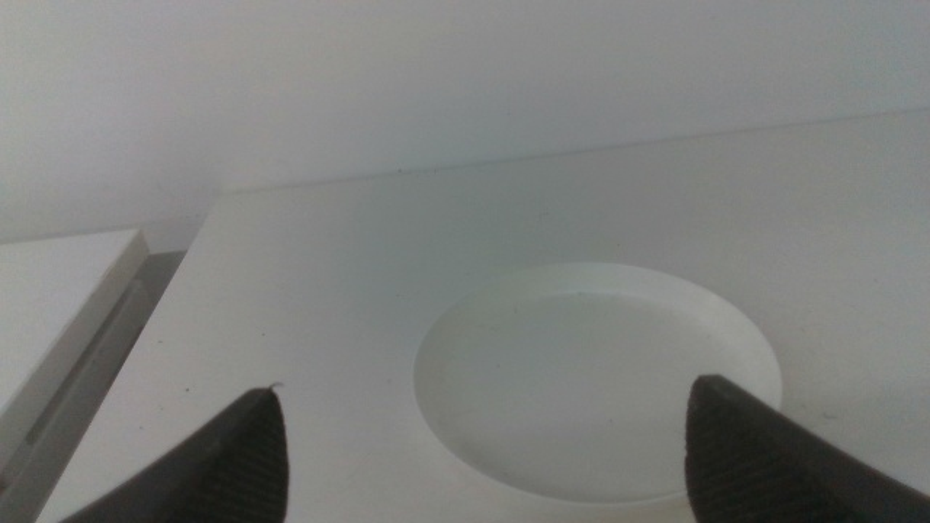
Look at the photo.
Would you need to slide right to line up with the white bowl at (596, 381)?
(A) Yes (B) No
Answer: A
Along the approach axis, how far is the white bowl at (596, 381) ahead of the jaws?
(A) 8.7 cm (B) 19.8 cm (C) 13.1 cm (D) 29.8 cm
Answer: B
